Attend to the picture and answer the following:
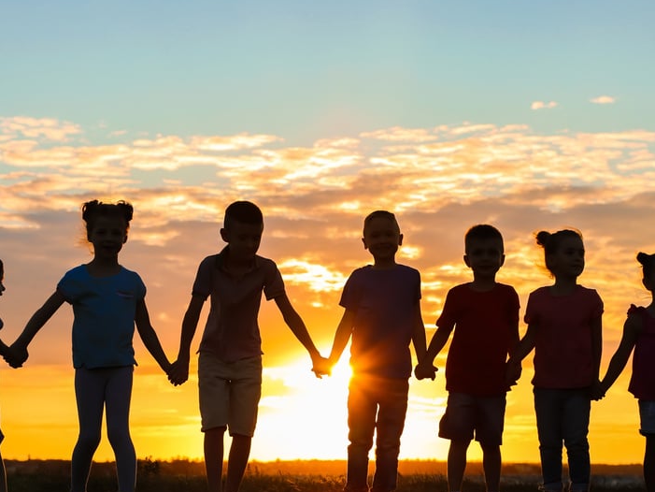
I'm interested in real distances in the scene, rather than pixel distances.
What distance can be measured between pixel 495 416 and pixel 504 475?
7968 mm

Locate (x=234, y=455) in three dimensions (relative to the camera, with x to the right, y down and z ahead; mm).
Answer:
(-933, 2095, 10636)

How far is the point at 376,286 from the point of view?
36.0ft

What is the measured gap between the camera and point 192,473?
16469mm

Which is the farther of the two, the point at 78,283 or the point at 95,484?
the point at 95,484

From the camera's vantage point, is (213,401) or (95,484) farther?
(95,484)

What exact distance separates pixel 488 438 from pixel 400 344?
4.78 ft

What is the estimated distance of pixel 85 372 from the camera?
33.7 ft

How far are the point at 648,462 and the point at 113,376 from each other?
6.33m

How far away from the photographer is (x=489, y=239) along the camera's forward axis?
37.3 ft

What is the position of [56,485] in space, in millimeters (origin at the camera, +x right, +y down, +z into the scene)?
(-3245, 2871, 12773)

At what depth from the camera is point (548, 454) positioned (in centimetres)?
1138

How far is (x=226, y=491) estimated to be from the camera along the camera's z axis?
10.3 metres

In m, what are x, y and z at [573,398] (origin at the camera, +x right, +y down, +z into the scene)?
(2.61, 1.62, 11.30)

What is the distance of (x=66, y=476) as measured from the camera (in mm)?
14760

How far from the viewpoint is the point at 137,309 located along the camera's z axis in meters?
10.7

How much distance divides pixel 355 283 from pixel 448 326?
1.15 m

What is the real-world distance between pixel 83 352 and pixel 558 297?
500 cm

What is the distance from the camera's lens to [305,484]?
13002mm

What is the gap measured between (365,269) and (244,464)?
2.34 meters
